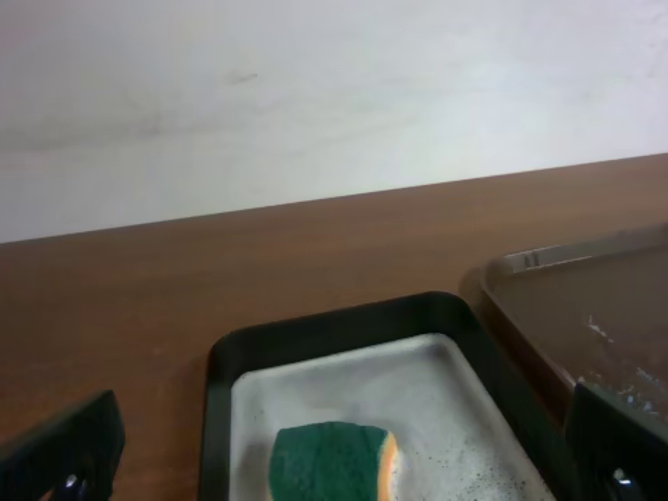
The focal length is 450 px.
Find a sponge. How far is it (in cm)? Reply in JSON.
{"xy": [333, 461], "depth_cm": 23.4}
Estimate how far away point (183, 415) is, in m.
0.313
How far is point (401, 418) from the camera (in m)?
0.293
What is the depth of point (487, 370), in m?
0.307
